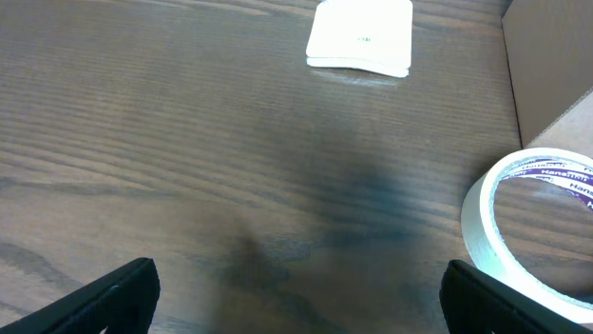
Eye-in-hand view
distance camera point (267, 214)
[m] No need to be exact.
Roughly 0.19 m.
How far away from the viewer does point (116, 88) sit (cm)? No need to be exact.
Roughly 24 cm.
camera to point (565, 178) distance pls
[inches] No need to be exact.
Roughly 7 in.
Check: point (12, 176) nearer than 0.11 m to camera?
No.
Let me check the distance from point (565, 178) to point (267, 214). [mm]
Roughly 180 mm.
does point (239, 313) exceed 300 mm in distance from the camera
No.
